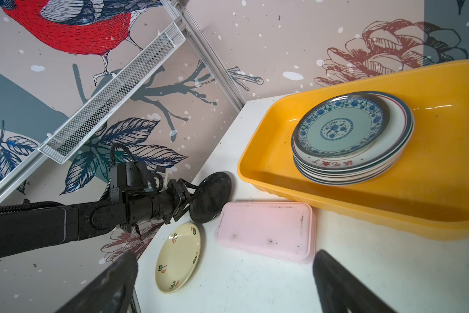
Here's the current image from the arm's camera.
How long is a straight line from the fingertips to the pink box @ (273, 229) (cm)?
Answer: 24.7
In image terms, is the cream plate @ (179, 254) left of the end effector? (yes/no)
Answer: yes
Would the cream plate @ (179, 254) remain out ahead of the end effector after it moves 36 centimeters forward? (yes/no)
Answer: no
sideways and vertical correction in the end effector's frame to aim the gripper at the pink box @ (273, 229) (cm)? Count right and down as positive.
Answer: 8.7, 16.2
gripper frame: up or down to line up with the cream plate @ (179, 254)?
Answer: down
